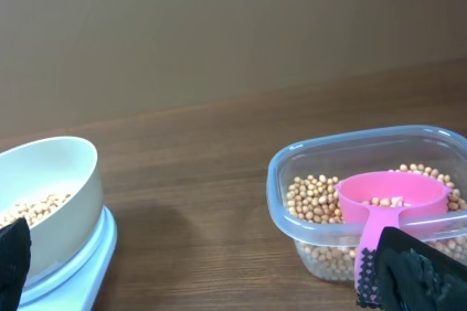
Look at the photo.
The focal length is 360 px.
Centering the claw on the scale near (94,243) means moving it ten centimetres left and eighteen centimetres down.
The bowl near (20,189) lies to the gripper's left.
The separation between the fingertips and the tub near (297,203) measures twenty-four centimetres.
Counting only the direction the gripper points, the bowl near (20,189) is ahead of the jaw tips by twenty-five centimetres.
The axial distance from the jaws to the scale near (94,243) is eighteen centimetres.
